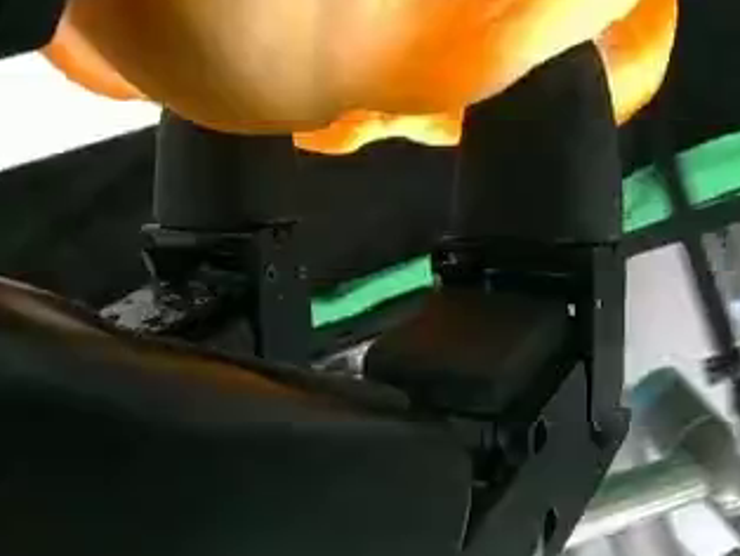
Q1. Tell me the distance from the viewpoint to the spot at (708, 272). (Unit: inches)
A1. 30.1 in

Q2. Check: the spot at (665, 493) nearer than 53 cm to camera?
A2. no

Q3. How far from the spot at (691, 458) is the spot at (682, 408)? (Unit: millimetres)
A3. 80 mm

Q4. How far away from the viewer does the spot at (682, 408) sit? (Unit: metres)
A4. 1.364 m

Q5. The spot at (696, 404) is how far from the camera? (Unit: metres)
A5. 1.364 m

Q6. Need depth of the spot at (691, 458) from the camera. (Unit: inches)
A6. 51.9 in

